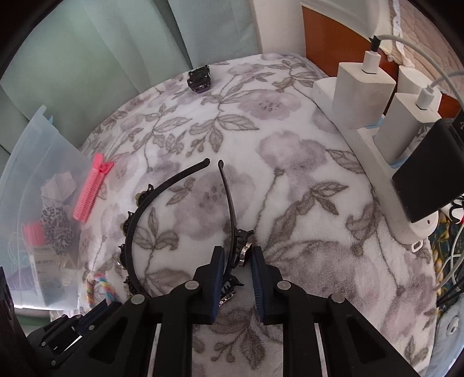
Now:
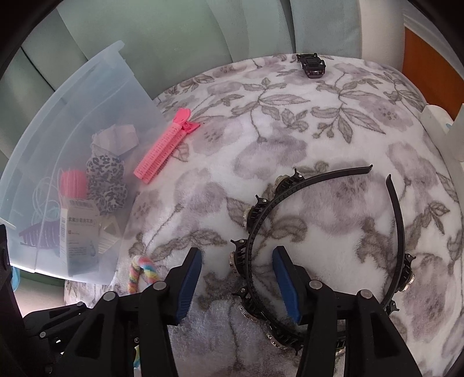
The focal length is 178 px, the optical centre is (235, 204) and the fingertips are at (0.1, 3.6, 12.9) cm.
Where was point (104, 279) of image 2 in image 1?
[72, 304]
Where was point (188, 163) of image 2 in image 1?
[107, 200]
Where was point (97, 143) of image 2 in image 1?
[45, 194]
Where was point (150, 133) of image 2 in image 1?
[83, 176]
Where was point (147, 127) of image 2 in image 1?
[81, 171]
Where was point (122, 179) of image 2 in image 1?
[68, 222]
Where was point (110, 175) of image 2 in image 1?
[58, 221]
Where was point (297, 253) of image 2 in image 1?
[174, 259]
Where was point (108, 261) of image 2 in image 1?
[72, 289]
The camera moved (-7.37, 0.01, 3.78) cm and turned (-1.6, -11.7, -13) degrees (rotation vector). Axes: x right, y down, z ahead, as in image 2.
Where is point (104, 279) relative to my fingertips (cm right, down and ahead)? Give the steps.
Same point in image 1: (72, 304)
Lens distortion: too large to triangulate
Depth ~ 15.2 cm
Right of the camera ~ -15.3 cm
Down from the camera ~ 8.8 cm
Offset = (right, down, depth) - fingertips = (-15.3, 8.8, 15.2) - (0.1, 3.6, 12.9) = (-15.4, 5.2, 2.3) cm
Would closing now pinch that exact spot? no
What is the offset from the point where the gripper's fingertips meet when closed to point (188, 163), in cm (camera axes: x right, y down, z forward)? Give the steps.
Same point in image 1: (107, 200)
Lens distortion: too large to triangulate
Depth ~ 18.9 cm
Right of the camera ~ -5.1 cm
Down from the camera ~ -4.5 cm
Offset = (right, down, depth) - fingertips = (-5.1, -4.5, 18.9) - (0.1, 3.6, 12.9) = (-5.2, -8.1, 6.0) cm
Would closing now pinch that exact spot? no
